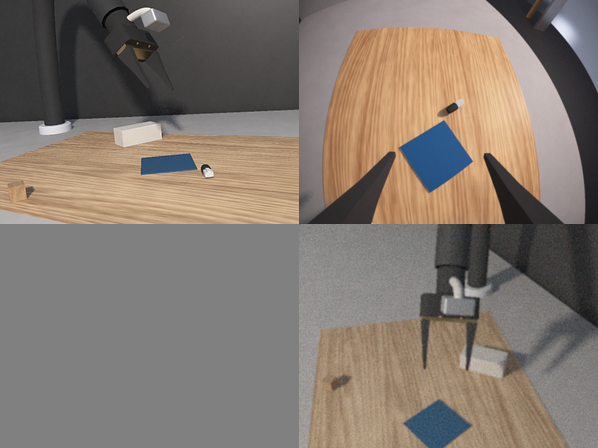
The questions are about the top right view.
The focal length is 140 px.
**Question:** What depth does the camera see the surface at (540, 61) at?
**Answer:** That's 1536 mm.

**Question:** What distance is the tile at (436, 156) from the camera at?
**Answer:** Roughly 212 mm from the viewpoint.

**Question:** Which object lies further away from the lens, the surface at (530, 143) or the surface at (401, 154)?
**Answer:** The surface at (530, 143).

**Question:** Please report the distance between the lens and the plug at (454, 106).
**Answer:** The camera is 239 mm from the plug at (454, 106).

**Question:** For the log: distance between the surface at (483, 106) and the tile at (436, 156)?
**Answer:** Estimated: 132 mm.

